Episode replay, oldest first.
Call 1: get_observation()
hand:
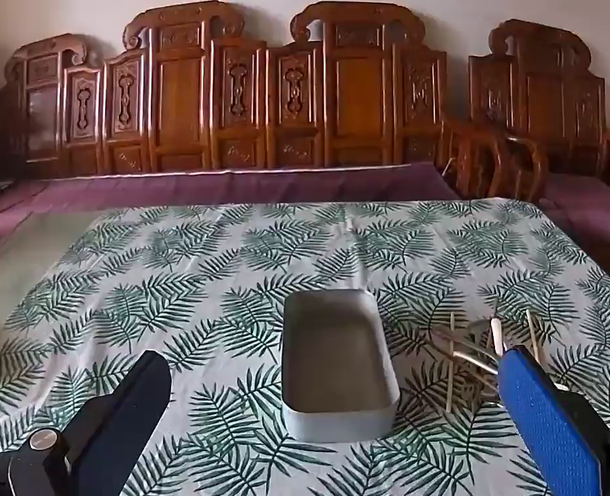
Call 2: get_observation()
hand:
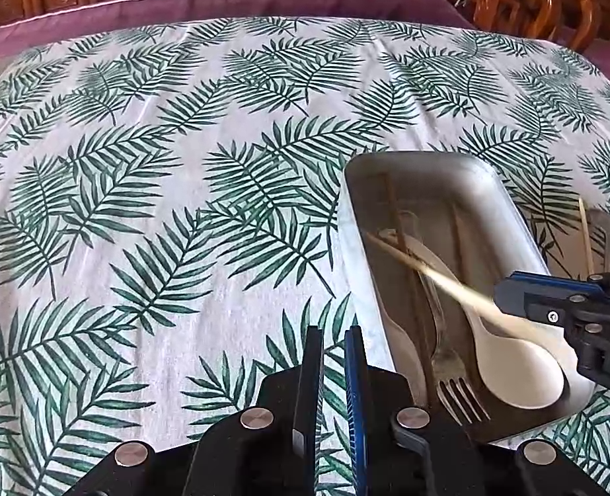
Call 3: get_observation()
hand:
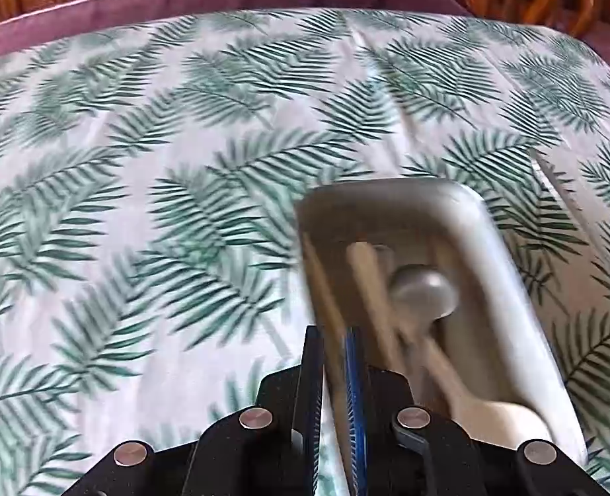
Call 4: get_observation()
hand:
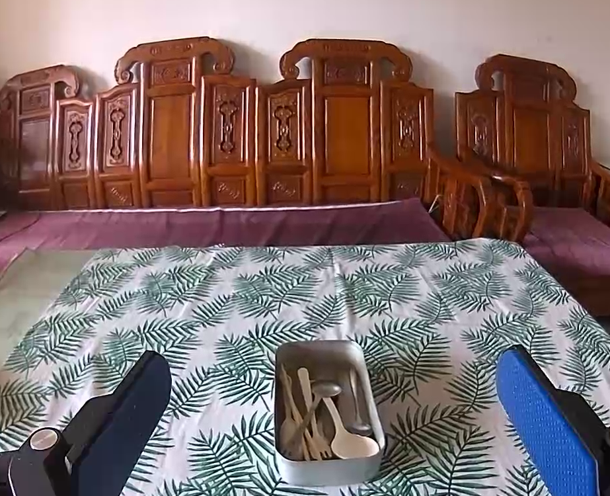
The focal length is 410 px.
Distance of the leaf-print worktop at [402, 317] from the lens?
27.8 in.
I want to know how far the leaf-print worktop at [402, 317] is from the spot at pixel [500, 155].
45.7 in.
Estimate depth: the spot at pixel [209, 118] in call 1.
59.0 in.
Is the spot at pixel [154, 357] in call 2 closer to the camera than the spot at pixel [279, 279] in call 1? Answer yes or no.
Yes.
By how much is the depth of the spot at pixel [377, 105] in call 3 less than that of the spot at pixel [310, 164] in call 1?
45.4 in.
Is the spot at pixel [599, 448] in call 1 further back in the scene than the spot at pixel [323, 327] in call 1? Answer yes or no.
No.
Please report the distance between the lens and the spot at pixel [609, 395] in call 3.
8.4 in.
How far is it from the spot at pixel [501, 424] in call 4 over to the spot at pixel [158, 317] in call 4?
23.4 in.
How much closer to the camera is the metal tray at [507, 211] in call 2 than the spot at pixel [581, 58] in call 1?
42.2 in.
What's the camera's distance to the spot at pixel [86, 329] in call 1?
21.6 in.
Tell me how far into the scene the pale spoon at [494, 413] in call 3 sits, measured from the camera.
7.8 in.
